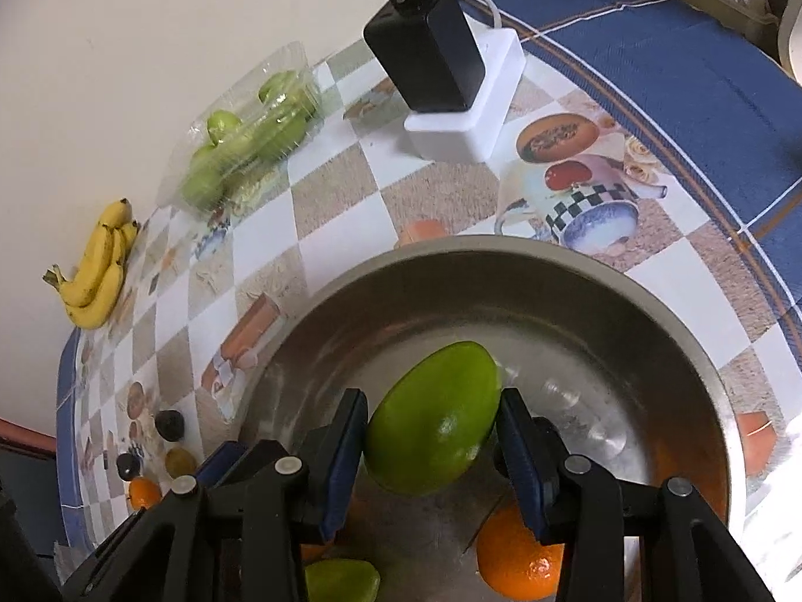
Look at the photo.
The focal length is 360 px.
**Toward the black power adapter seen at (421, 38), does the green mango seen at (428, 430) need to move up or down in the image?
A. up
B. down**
A

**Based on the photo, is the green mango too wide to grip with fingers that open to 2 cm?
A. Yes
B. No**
A

